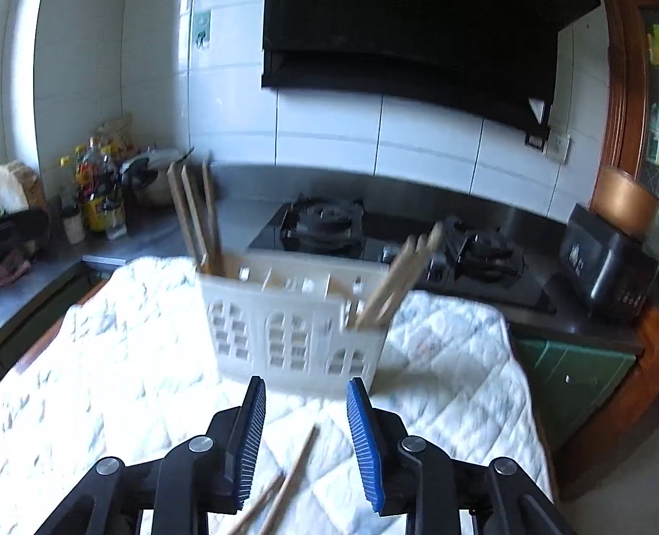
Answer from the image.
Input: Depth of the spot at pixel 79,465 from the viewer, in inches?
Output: 7.8 in
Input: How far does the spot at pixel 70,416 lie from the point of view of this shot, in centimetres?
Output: 24.6 cm
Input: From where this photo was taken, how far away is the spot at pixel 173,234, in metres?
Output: 0.754 m
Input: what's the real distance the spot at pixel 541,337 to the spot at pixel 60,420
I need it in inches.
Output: 33.4 in
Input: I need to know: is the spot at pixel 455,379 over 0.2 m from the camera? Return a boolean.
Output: true
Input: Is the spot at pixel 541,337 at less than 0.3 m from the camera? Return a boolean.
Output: false
